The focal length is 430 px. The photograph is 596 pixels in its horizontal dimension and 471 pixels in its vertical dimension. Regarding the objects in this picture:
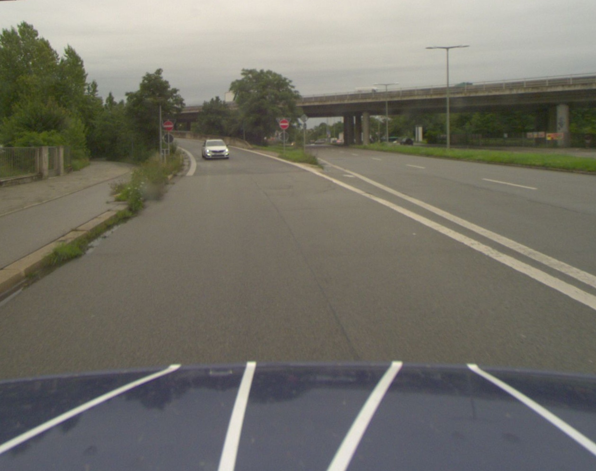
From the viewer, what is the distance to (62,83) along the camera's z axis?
150ft

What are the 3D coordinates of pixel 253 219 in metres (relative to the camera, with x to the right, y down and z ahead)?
(-0.96, -0.35, 9.07)

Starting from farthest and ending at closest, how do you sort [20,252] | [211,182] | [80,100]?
[80,100]
[211,182]
[20,252]

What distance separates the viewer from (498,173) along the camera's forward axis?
17.3m

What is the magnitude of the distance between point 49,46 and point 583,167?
53.8m

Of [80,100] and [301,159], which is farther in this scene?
[80,100]

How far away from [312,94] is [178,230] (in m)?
71.1

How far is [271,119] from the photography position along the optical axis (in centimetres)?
4771

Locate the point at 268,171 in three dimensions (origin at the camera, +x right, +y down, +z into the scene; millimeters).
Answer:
(-1476, -3032, 20088)

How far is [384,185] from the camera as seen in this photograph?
14.4 metres

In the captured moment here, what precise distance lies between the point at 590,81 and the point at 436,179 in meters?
45.5

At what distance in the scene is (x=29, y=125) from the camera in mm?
17656

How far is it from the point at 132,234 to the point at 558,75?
2261 inches

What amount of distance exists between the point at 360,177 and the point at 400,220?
844cm

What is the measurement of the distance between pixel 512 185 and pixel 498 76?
48268mm

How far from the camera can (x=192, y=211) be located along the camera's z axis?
1036cm

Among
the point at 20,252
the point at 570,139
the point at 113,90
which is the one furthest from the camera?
the point at 113,90

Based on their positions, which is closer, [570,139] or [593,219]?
[593,219]

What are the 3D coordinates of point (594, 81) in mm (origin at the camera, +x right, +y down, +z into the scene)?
(32391, -17191, 48753)

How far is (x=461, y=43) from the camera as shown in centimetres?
3225

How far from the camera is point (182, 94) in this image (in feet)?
97.2

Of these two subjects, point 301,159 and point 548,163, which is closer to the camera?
point 548,163

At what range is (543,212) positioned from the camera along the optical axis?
9.48 meters
